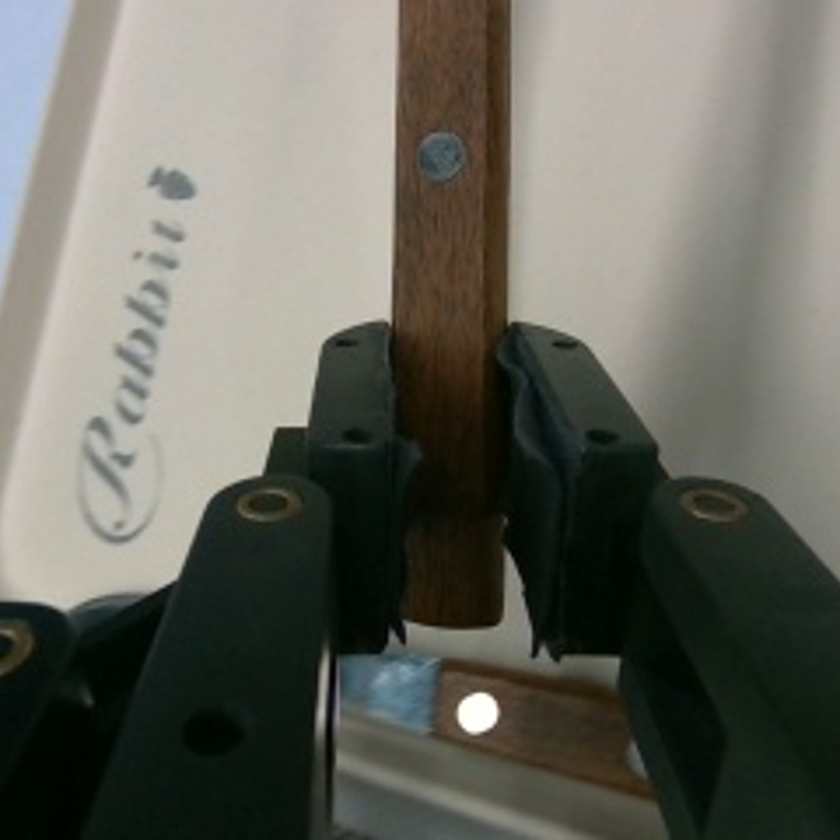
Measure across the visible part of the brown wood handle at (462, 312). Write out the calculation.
Actual size ~ 1.6 cm
Edge pixels: (393, 312), (505, 313)
Size in pixels = sqrt((505 - 393)**2 + (313 - 312)**2) = 112 px
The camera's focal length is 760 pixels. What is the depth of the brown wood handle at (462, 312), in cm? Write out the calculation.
Distance from the camera = focal length * actual size / size in pixels = 760 * 1.6 / 112 = 10.9 cm
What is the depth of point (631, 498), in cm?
8.1
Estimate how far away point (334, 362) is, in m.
0.102
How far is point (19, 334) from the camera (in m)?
0.218
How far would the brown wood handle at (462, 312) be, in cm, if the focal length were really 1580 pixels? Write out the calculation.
Distance from the camera = focal length * actual size / size in pixels = 1580 * 1.6 / 112 = 22.6 cm
